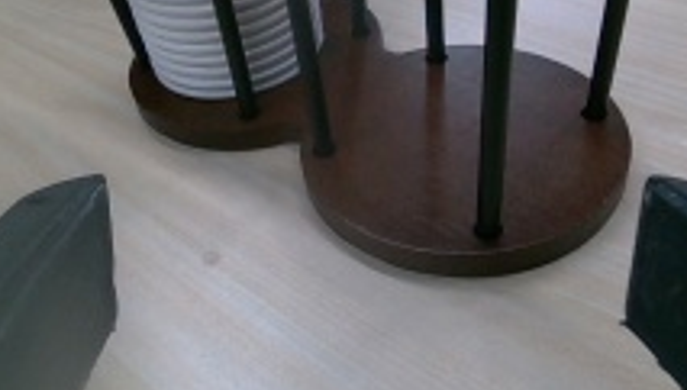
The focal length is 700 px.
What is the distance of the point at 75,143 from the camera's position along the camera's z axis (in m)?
0.276

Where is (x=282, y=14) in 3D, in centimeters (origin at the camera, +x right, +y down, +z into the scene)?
(-2.2, -6.5, 24.8)

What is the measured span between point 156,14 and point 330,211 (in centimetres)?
9.8

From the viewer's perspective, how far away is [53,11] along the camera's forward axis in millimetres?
365

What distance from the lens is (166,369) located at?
195 mm

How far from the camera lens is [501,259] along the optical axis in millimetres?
201

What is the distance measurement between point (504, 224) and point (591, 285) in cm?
2.9

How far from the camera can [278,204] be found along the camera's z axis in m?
0.238

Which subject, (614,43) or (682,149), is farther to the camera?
(682,149)

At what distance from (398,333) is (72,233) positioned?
138 millimetres

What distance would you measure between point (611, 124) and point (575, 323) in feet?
0.243

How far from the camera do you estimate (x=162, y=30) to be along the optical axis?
0.823 ft

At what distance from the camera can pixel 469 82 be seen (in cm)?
25.6

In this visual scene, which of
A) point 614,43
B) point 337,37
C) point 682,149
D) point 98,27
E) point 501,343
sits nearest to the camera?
point 501,343

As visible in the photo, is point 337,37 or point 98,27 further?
point 98,27

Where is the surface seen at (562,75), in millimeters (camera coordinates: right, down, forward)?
(78, -43, 252)

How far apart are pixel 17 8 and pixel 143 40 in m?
0.138

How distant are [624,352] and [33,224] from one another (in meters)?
0.159

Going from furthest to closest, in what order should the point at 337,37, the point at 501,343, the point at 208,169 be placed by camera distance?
the point at 337,37
the point at 208,169
the point at 501,343

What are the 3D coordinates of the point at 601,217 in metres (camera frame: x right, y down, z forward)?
(0.075, 0.006, 0.208)

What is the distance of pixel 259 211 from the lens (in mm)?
237

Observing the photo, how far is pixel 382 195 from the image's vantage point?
0.220 meters

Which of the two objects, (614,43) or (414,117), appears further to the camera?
(414,117)
